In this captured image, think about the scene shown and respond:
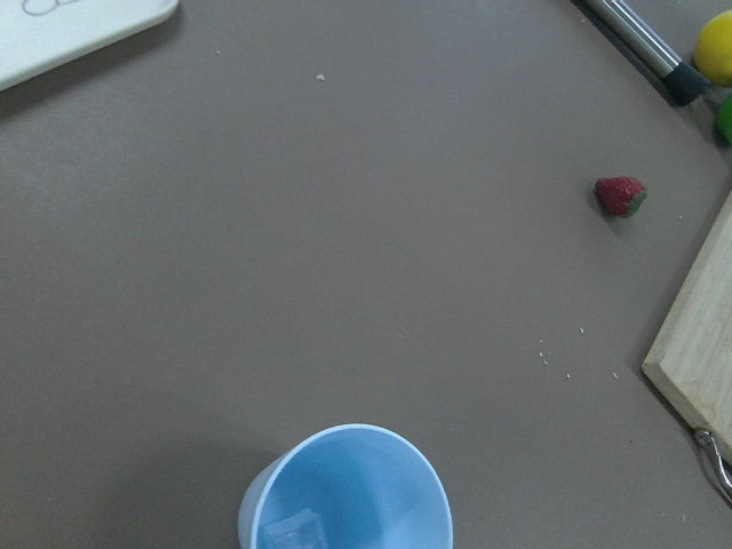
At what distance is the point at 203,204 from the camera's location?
0.293 metres

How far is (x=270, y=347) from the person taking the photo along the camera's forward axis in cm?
28.2

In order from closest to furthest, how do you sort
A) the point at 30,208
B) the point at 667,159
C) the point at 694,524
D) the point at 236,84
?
the point at 30,208, the point at 236,84, the point at 694,524, the point at 667,159

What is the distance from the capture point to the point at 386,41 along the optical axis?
390mm

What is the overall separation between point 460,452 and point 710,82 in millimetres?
440

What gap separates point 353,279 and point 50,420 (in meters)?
0.167

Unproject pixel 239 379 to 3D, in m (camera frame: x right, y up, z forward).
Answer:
(-0.065, -0.052, 0.271)

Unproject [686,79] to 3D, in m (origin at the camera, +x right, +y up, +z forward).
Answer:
(0.301, 0.186, 0.498)

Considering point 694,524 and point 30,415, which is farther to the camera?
point 694,524

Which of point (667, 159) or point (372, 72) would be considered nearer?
point (372, 72)

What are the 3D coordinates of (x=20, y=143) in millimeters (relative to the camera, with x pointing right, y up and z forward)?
(-173, 67, 265)

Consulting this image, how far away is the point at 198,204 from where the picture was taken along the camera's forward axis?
292 millimetres

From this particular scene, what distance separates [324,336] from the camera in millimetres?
296

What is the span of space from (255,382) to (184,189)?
0.369 feet

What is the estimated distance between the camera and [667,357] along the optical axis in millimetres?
376

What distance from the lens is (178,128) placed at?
30.2 centimetres

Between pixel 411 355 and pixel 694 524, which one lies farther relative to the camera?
pixel 694 524

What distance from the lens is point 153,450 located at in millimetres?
245

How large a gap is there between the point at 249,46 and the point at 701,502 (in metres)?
0.434

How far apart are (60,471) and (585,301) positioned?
337mm

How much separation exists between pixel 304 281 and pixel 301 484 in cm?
10.7

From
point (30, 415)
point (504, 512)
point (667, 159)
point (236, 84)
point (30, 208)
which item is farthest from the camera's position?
point (667, 159)

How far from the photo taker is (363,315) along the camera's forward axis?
0.311 meters
